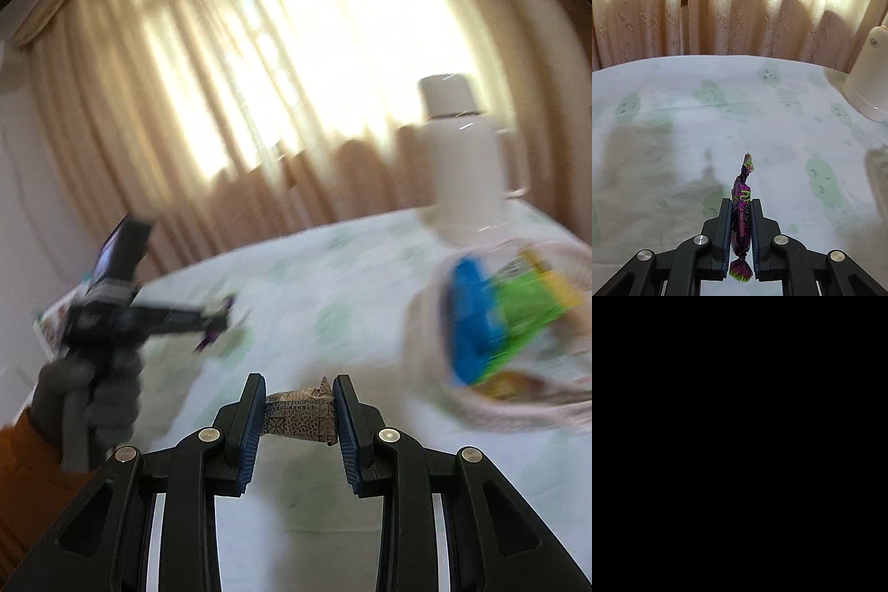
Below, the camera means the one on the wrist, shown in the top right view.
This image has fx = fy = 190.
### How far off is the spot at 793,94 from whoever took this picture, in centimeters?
30.1

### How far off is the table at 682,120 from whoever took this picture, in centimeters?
22.7

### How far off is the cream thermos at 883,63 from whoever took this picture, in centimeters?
23.5

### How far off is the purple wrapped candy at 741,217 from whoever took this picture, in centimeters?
10.0

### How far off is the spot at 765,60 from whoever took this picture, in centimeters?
32.0

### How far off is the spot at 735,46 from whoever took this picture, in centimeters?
75.0

